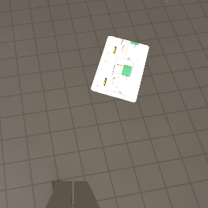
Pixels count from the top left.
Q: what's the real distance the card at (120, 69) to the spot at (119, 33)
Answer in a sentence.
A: The direct distance between the card at (120, 69) and the spot at (119, 33) works out to 5.6 cm.
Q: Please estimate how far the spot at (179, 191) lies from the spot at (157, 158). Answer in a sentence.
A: In the real scene, the spot at (179, 191) and the spot at (157, 158) are separated by 3.8 cm, point to point.
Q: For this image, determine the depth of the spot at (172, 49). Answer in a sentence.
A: The spot at (172, 49) has a depth from the camera of 36.9 cm.
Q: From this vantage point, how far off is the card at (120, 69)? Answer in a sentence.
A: The camera depth at the card at (120, 69) is 34.4 cm.
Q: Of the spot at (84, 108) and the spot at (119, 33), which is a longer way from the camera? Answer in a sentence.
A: Measured from the camera, the farther of the spot at (84, 108) and the spot at (119, 33) is the spot at (119, 33).
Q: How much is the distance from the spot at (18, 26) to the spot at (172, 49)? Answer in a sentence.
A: distance from the spot at (18, 26) to the spot at (172, 49) is roughly 20.2 cm
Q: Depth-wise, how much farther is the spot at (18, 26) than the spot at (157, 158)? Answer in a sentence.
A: In this image, the spot at (18, 26) is behind the spot at (157, 158) by roughly 5.7 cm.
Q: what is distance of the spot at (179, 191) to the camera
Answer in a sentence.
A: Measured from the camera, the spot at (179, 191) is 28.5 cm away.
